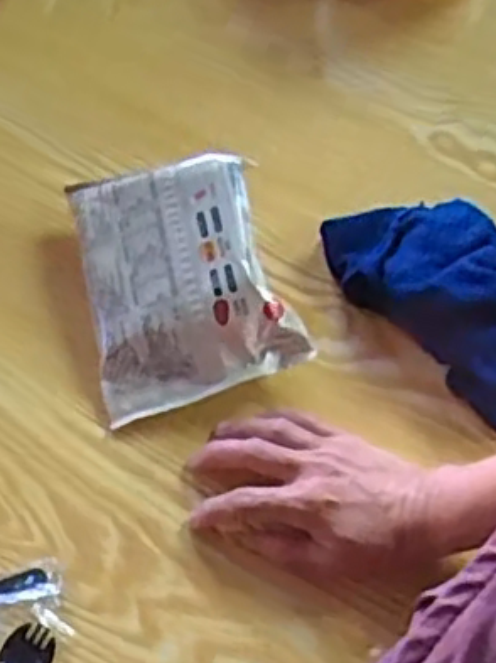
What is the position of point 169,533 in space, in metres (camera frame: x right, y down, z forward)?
(-0.052, 0.134, 0.638)

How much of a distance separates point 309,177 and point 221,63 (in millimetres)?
133

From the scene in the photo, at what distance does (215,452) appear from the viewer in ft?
2.118

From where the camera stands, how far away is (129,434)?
2.184 feet

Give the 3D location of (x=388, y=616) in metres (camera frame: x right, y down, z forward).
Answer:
(0.088, 0.180, 0.618)

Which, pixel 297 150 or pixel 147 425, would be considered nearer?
pixel 147 425

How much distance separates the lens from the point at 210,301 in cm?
65.5

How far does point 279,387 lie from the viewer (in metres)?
0.675

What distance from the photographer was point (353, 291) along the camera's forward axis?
2.282 ft

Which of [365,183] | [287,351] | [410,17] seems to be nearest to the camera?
[287,351]

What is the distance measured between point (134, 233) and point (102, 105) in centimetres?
16.1

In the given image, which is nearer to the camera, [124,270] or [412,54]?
[124,270]

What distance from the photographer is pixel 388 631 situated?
0.616 meters

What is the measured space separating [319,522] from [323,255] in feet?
0.722

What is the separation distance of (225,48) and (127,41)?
0.084m

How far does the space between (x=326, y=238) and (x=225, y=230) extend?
0.288ft

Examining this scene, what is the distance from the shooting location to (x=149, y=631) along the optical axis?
1.997 ft

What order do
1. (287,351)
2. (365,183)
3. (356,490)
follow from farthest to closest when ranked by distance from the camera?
(365,183), (287,351), (356,490)

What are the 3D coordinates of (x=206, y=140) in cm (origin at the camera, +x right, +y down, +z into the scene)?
(-3.4, -15.3, 78.4)

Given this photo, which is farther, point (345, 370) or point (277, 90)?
point (277, 90)

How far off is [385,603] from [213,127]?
0.390 metres

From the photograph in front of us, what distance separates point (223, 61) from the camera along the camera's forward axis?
2.682ft

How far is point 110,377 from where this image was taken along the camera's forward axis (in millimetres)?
672
